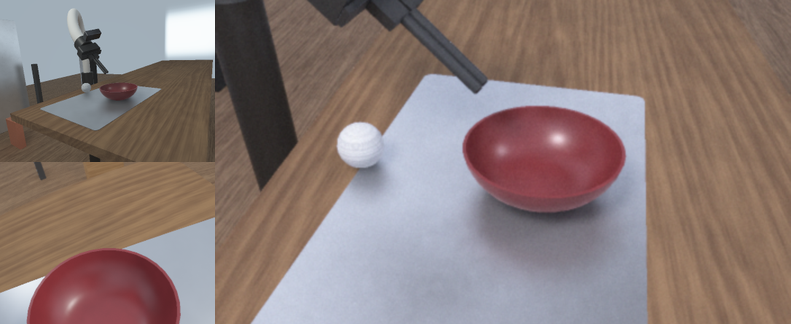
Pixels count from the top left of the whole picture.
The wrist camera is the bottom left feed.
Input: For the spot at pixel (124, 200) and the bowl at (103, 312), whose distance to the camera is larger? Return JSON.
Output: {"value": "spot at pixel (124, 200)"}
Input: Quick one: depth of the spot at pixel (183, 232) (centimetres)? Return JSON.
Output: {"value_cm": 31.8}
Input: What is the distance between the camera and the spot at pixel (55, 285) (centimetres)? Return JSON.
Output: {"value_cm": 24.9}
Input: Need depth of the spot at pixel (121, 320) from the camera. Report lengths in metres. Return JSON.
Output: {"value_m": 0.238}
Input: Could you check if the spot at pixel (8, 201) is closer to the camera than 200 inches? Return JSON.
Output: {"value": true}
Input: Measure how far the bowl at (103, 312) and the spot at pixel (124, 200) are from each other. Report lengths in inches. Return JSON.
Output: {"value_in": 8.0}
